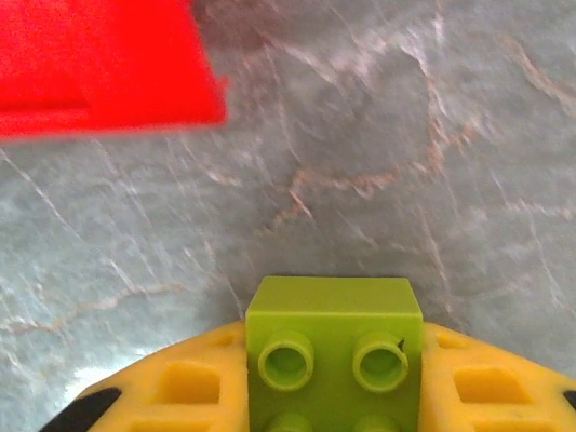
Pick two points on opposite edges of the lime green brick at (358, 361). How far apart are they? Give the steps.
Physical size: about 3.0 cm
Edge pixels: (248, 361), (420, 361)
Size in the image = 420 - 248 = 172 px
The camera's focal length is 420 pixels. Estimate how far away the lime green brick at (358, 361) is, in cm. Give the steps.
Depth = focal length * physical size / size in the image = 420 * 3.0 / 172 = 7.3 cm
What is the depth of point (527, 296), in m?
0.095
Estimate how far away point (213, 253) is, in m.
0.093
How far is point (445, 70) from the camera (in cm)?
8.9
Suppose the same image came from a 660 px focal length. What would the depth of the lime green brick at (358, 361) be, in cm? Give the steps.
Depth = focal length * physical size / size in the image = 660 * 3.0 / 172 = 11.5 cm
